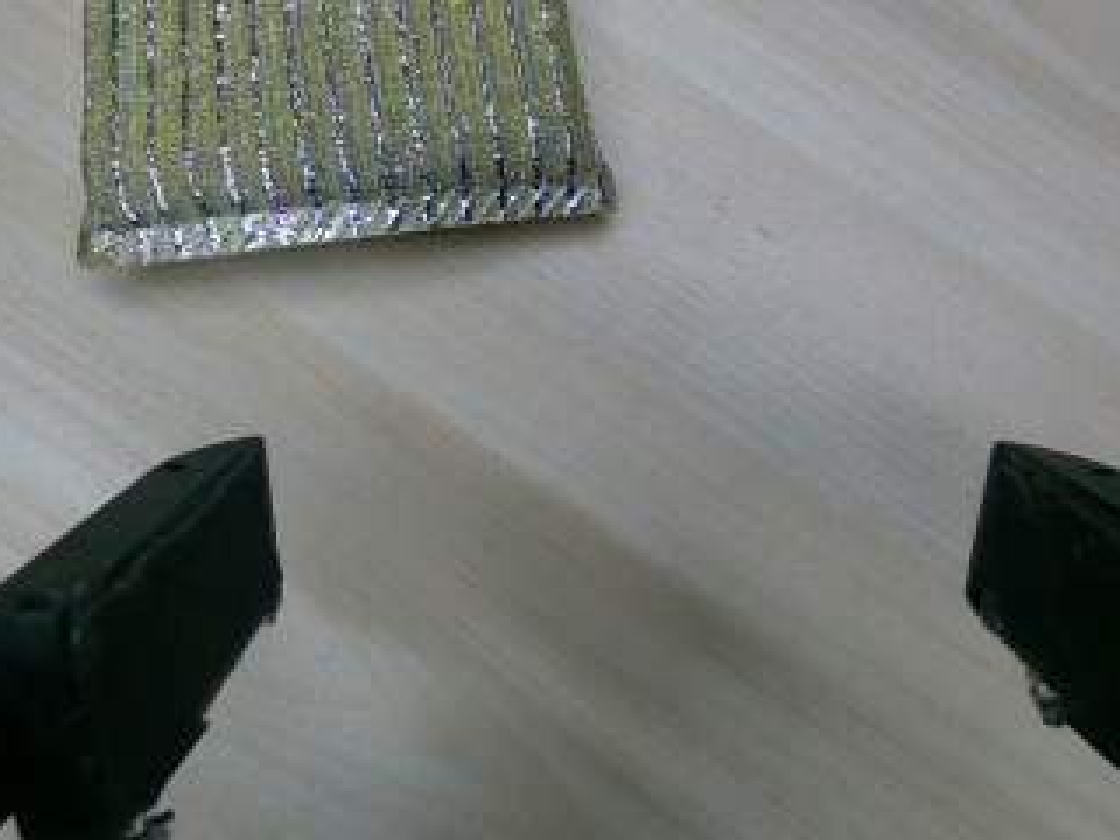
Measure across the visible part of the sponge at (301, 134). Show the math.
True span ~ 9.5 cm
Endpoints: (82, 134), (593, 134)
Span in pixels = 593 - 82 = 511 px
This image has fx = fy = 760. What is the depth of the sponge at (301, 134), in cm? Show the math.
Depth = focal length * true span / span in pixels = 760 * 9.5 / 511 = 14.1 cm
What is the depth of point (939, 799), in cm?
13.8
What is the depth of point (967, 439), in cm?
14.6
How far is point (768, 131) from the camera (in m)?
0.152
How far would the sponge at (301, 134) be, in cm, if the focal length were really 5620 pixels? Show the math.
Depth = focal length * true span / span in pixels = 5620 * 9.5 / 511 = 104.5 cm
